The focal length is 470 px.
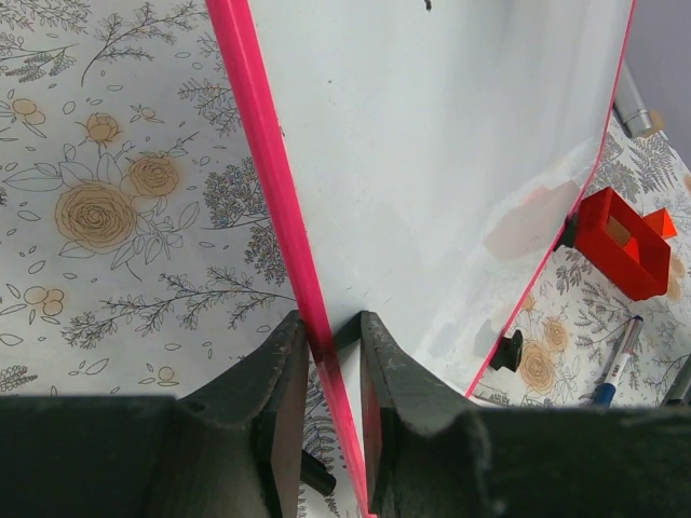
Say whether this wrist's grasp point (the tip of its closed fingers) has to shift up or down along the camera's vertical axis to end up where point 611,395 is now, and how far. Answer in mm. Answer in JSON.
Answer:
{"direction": "down", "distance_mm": 92}

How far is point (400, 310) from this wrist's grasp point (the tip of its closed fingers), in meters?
0.033

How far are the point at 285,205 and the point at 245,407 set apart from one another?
46mm

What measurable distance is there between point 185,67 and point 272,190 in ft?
0.832

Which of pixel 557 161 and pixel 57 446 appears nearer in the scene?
pixel 57 446

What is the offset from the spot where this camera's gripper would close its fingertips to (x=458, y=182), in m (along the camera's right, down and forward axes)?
(0.048, -0.050, 0.034)

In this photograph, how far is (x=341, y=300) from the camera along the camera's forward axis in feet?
0.440

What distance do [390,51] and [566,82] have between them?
0.669 feet

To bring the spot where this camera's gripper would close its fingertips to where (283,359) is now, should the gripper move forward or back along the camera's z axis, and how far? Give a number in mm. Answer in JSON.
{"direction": "back", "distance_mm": 50}

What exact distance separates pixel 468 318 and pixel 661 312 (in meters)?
0.350

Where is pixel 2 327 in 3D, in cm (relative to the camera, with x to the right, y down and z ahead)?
(-15.7, 3.1, 20.8)

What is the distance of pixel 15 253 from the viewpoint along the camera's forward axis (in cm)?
22.1

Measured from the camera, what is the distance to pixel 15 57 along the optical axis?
10.03 inches

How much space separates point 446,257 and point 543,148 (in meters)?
0.126

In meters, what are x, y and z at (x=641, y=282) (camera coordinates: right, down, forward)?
(0.285, 0.022, 0.447)

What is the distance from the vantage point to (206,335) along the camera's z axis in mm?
252

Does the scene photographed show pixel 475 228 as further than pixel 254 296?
No

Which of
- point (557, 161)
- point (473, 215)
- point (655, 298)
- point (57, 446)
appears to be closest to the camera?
point (57, 446)

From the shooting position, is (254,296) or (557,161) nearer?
(254,296)

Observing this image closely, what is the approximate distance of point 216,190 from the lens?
11.27 inches

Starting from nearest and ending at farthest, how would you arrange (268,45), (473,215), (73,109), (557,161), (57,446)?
(57,446) < (268,45) < (473,215) < (73,109) < (557,161)

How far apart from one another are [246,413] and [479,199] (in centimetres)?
16.7

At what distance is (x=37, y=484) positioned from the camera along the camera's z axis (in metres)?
0.030

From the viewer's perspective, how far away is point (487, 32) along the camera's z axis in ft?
0.540

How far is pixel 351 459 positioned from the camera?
175 millimetres

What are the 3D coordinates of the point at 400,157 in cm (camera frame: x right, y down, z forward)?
(1.6, -3.0, 13.9)

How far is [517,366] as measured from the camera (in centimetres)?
33.7
